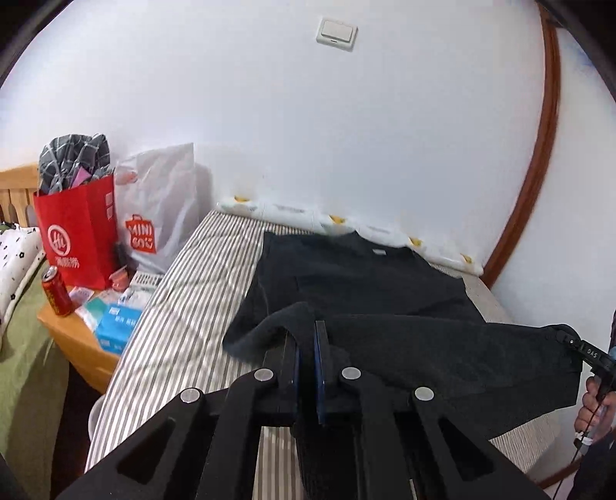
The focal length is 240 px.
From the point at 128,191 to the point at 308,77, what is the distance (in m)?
0.51

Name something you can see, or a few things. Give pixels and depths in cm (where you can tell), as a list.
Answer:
- red bag [77,235]
- white Miniso bag [162,215]: 45.9 cm
- wooden bedside table [77,339]
- black sweatshirt [358,277]
- red can [56,296]
- striped bed [200,292]: 33.4 cm

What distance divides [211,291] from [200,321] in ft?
0.21

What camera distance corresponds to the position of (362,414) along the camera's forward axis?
0.06 m

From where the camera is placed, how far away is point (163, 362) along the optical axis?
0.725 ft

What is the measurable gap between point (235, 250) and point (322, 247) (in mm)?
176

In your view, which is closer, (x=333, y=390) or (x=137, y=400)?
(x=333, y=390)

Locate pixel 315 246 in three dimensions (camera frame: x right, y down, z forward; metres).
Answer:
(0.027, -0.029, 0.483)

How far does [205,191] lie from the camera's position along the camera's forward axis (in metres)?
0.57

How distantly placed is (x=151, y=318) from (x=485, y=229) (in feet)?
3.16

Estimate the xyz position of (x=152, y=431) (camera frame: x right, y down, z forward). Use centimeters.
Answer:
(-4.4, 5.0, 4.4)

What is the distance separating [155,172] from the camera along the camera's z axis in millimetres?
407

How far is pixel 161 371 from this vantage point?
0.21m

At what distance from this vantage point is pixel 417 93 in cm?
47.1

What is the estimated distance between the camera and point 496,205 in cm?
60.4

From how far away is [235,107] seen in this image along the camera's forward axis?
47.6 cm

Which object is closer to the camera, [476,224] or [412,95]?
[412,95]
